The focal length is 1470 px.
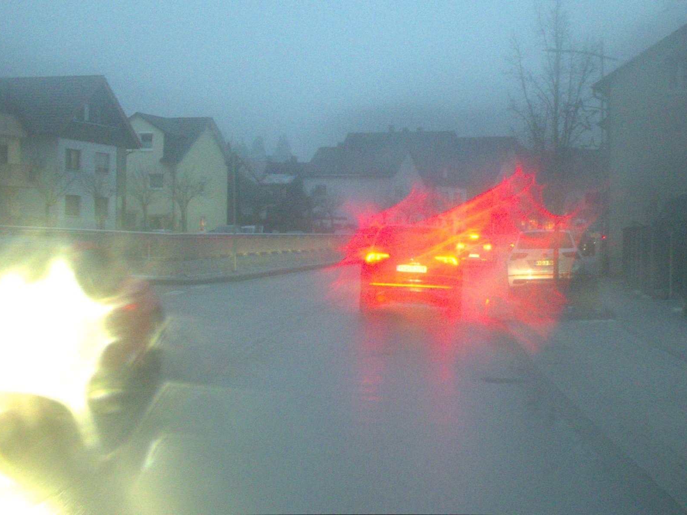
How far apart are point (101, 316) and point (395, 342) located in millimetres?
14070

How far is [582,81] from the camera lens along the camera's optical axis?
86.2 feet

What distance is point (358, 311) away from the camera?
980 inches

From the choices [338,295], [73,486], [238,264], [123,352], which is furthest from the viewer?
[238,264]

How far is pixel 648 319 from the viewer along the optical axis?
950 inches

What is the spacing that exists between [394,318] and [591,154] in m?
4.78

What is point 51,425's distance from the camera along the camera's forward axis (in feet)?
34.0

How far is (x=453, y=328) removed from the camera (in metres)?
24.8

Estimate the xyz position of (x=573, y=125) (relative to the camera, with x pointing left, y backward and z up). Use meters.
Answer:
(-4.12, -26.27, 2.35)

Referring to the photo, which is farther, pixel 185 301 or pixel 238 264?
pixel 238 264

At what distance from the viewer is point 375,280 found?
81.8 feet

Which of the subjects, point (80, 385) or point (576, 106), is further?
point (576, 106)

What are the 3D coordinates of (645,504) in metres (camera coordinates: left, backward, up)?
(-1.70, -8.26, -1.38)

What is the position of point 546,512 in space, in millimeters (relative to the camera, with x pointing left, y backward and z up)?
(-1109, -8033, -1385)

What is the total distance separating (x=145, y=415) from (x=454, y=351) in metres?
13.6

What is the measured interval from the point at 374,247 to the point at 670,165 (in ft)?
93.8

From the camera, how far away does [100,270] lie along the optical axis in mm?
12194

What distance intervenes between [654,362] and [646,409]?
4.26m

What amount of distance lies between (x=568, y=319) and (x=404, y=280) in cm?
283

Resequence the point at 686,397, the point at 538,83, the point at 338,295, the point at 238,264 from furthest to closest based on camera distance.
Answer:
the point at 238,264
the point at 538,83
the point at 338,295
the point at 686,397

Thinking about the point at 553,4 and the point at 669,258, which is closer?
the point at 553,4

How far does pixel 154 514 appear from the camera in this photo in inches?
296

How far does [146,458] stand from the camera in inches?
374
